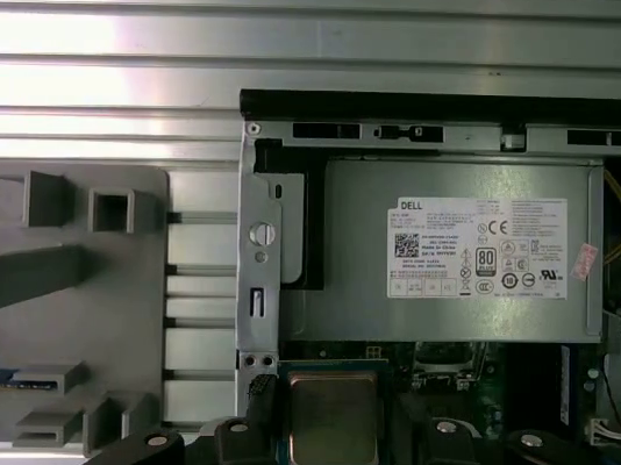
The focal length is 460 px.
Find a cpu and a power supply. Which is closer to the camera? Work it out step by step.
Cpu: at (333, 417), depth ≈ 15.1 cm
Power supply: at (457, 255), depth ≈ 19.5 cm
Comparison: 15.1 < 19.5
Closer to the camera: cpu
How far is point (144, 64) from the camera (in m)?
0.35
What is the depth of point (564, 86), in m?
0.36
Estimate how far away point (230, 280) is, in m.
0.35
